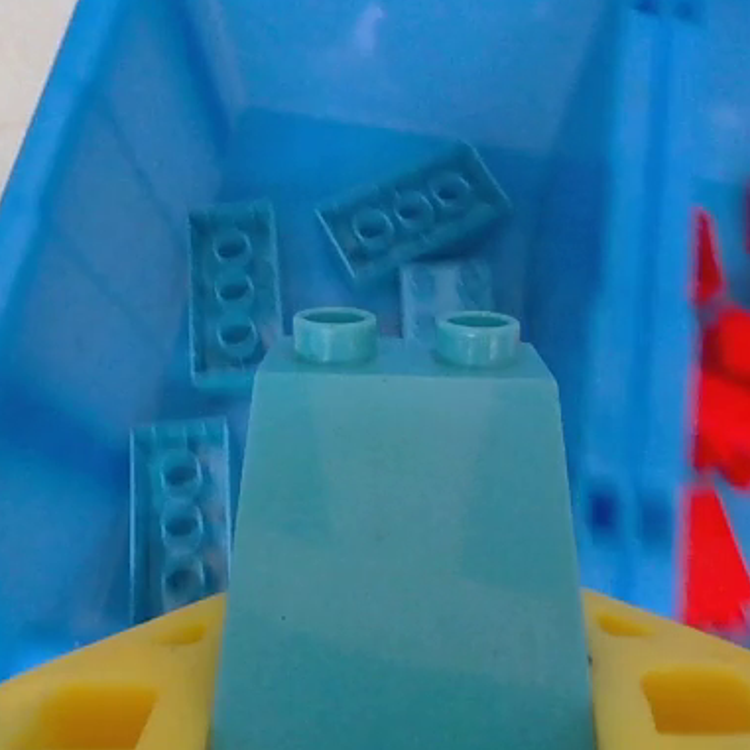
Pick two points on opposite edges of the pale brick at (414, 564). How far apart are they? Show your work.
Real span ~ 3.2 cm
Edge pixels: (231, 564), (577, 564)
Span in pixels = 577 - 231 = 346 px
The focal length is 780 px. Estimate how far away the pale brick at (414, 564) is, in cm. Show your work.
Depth = focal length * real span / span in pixels = 780 * 3.2 / 346 = 7.2 cm
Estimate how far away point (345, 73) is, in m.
0.285
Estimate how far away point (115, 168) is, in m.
0.215
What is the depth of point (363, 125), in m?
0.309
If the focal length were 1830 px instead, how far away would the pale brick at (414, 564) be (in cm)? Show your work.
Depth = focal length * real span / span in pixels = 1830 * 3.2 / 346 = 16.9 cm
